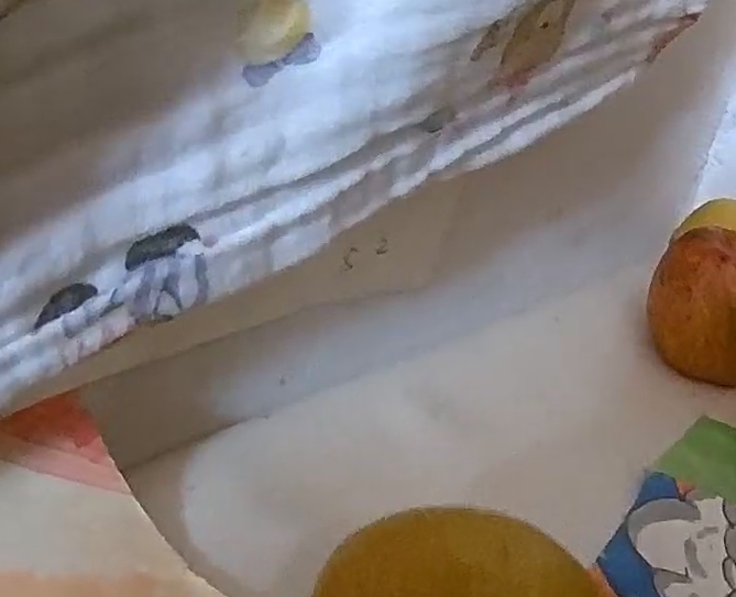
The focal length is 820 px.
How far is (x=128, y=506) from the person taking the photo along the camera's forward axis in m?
0.18

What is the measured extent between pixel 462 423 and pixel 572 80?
0.11 m

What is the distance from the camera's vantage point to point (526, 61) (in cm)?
19.8

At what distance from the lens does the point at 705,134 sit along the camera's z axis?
1.276ft

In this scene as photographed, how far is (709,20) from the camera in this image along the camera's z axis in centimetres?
33.5

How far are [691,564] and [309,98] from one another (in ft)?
0.53

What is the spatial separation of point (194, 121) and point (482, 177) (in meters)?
0.13

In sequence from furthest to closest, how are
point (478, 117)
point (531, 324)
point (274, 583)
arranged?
point (531, 324) → point (478, 117) → point (274, 583)

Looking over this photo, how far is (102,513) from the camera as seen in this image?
0.17 m

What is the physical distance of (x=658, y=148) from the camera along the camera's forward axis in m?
0.36

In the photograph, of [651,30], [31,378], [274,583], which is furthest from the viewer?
[651,30]

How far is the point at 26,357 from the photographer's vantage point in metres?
0.14

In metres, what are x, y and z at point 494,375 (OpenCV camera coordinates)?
(0.043, 0.026, 0.277)

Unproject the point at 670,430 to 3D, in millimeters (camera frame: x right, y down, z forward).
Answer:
(107, 45, 272)

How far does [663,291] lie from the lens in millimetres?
314

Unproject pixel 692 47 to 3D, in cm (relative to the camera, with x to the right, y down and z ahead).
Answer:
(14.1, -11.8, 33.6)

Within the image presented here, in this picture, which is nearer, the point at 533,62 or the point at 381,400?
the point at 533,62

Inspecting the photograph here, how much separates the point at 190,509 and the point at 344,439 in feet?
0.18

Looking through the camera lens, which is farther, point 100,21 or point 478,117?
point 478,117

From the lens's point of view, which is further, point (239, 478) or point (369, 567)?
point (239, 478)

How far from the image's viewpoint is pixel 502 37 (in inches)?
7.24

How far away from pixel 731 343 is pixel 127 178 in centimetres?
24.6

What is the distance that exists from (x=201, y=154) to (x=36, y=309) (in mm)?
41
